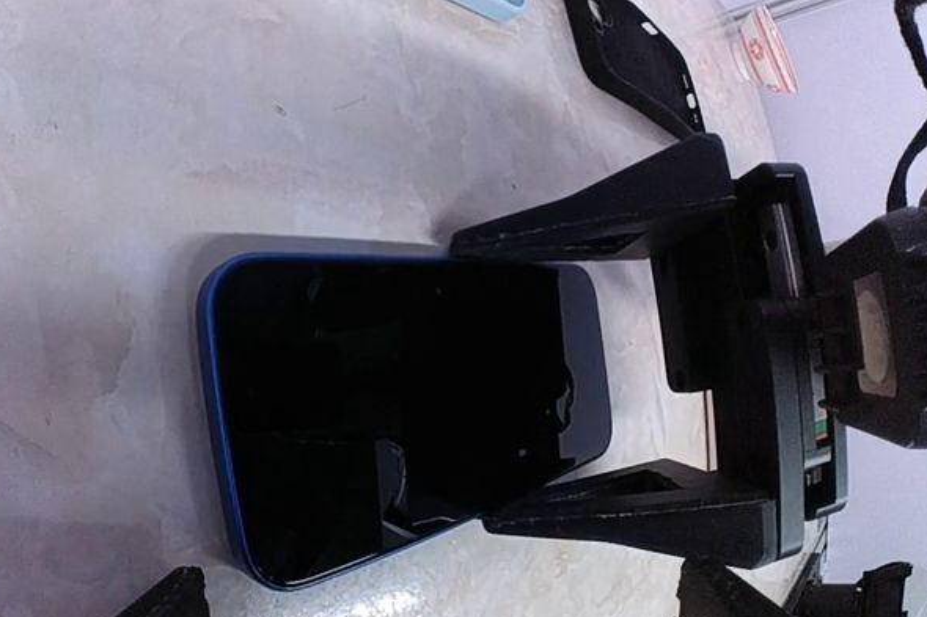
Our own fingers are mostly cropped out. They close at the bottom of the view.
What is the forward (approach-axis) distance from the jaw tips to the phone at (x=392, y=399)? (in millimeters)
Approx. 48 millimeters.
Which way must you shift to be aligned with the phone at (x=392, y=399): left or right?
Left, as far as I can tell.
